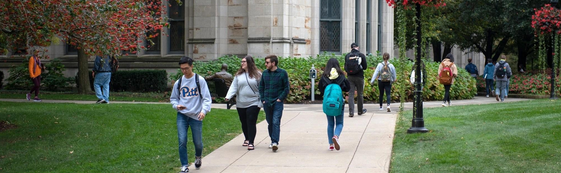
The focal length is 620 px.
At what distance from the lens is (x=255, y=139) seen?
35.9ft

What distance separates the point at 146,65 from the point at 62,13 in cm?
1316

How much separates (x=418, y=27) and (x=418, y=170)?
3.83 m

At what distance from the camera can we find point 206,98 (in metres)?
7.92

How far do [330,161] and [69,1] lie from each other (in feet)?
17.3

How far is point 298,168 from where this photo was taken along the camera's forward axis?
8.28 meters

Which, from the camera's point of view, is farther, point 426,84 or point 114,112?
point 426,84

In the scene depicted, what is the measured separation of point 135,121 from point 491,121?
6880 mm

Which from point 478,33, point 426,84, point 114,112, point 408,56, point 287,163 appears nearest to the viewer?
point 287,163

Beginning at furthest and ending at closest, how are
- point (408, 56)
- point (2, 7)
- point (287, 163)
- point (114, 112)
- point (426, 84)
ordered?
point (408, 56) → point (426, 84) → point (114, 112) → point (2, 7) → point (287, 163)

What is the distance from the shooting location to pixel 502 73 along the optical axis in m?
21.1

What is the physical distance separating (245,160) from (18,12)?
5082mm

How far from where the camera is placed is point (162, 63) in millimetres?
23543

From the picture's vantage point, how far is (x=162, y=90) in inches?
887

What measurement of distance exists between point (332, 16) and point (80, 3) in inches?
522

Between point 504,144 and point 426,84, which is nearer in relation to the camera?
point 504,144

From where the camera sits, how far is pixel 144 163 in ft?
28.6

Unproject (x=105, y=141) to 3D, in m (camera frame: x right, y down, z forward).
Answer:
(-2.86, 0.90, 10.14)

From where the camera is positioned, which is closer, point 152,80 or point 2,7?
point 2,7

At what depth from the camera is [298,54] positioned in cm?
2155

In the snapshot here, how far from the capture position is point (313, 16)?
22076 millimetres

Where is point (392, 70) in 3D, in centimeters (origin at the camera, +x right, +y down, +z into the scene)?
(279, -41, 1545)

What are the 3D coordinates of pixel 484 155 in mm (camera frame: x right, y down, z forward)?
(2688, 910, 8134)
